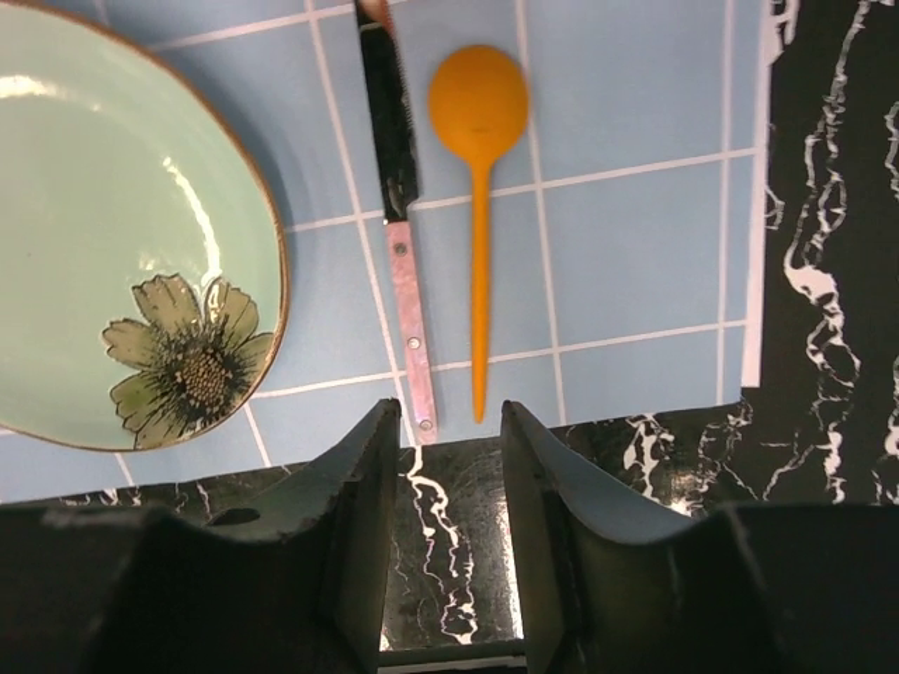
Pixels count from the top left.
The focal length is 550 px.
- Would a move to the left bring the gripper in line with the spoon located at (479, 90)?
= no
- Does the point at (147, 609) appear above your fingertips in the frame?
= no
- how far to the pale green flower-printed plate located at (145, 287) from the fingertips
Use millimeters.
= 186
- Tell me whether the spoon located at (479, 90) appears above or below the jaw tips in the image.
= above
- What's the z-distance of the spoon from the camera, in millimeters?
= 225
